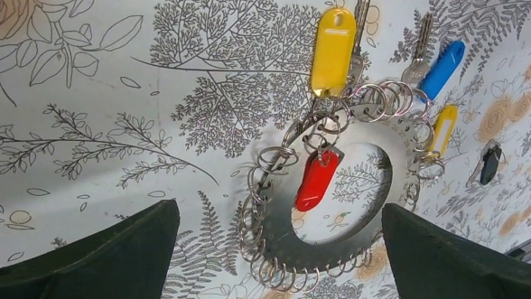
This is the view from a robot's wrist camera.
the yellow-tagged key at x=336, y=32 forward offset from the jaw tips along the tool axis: 0.093 metres
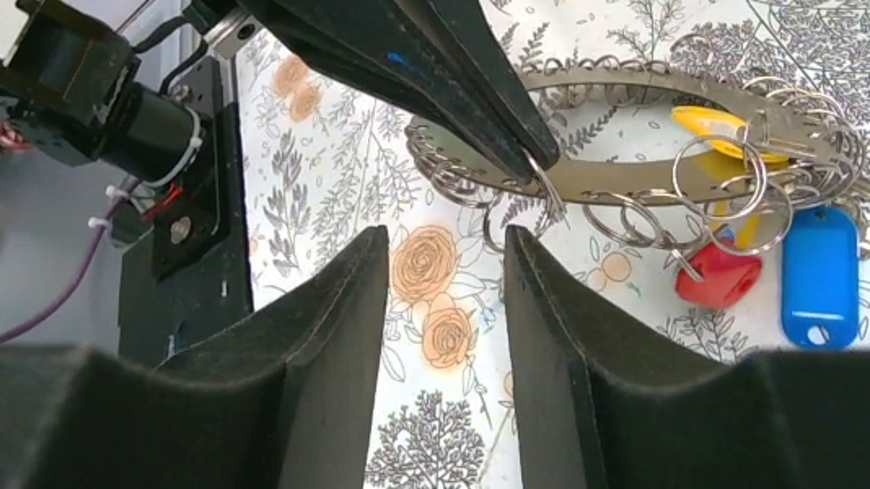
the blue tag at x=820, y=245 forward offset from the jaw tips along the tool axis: 0.031 metres
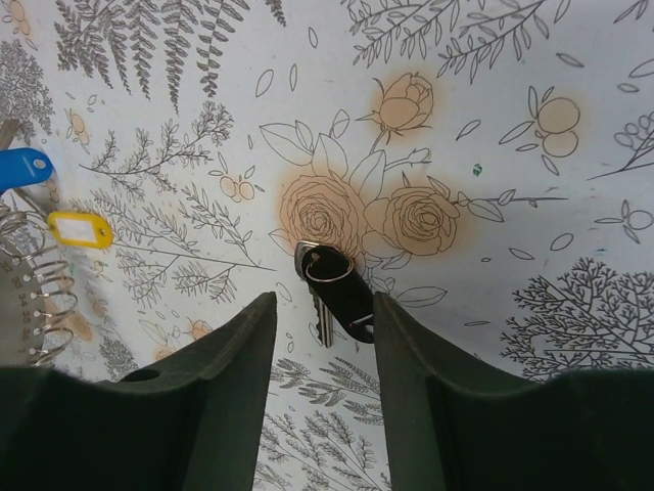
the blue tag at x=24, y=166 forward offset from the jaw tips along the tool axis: 0.098 metres
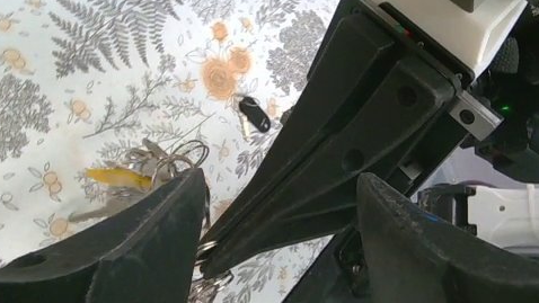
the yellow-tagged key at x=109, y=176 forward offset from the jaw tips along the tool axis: 0.116 metres
